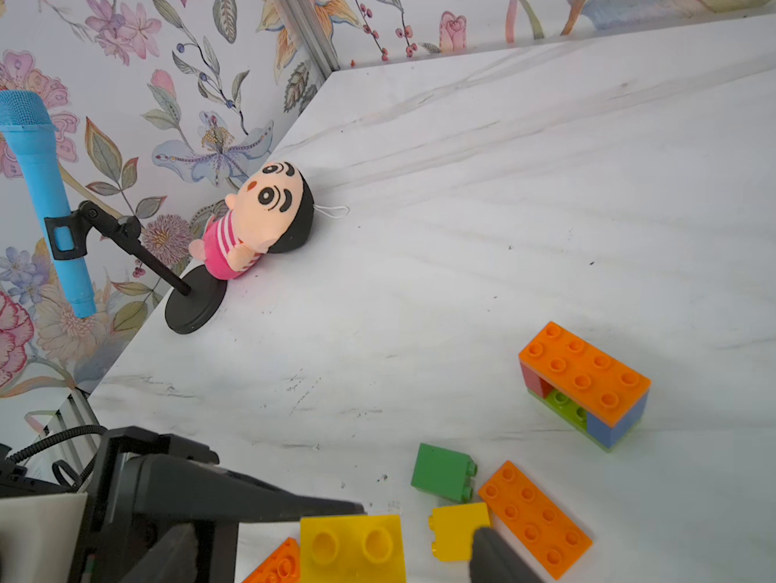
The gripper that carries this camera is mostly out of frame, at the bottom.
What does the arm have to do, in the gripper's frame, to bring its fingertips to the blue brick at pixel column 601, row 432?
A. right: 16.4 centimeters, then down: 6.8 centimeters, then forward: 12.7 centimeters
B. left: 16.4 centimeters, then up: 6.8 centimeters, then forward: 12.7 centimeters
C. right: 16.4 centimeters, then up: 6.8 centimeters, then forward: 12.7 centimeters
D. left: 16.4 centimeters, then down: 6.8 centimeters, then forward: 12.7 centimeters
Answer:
A.
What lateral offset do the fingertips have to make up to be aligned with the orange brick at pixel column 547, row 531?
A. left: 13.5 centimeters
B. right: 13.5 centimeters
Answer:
B.
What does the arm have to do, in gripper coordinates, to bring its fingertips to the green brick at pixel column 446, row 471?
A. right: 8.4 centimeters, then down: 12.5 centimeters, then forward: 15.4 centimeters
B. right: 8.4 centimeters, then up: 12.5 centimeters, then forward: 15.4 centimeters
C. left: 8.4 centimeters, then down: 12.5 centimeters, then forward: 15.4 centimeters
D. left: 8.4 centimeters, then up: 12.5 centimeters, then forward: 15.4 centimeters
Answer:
A.
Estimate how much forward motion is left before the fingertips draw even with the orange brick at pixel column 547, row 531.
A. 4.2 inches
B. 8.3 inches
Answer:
A.
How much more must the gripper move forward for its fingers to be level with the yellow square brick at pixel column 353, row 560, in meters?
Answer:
0.009 meters.
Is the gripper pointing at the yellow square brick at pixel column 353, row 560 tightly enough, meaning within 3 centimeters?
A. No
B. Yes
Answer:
B.
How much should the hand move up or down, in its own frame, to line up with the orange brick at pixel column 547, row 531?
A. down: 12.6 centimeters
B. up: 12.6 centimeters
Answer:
A.
